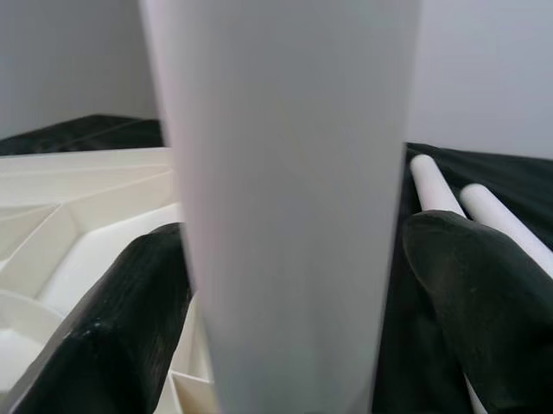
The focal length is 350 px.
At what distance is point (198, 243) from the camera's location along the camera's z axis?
7.2 centimetres

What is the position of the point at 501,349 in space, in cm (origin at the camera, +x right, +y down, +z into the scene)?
(4.1, 2.7, 6.3)

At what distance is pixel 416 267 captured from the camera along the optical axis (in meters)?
0.091

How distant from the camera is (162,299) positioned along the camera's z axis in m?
0.069

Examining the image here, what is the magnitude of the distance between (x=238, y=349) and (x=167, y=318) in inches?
0.69

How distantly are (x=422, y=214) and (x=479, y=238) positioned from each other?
0.024 m

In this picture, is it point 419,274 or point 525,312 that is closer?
point 525,312

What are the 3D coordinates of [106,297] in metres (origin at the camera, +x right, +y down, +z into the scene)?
(-0.030, 0.017, 0.062)

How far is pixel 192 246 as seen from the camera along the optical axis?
74 millimetres

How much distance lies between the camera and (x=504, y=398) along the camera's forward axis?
0.064 metres

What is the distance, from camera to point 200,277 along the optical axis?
0.074m

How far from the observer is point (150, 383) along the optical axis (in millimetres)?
66

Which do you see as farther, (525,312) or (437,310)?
(437,310)

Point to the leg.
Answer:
(285, 129)

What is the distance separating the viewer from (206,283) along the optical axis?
0.073 meters
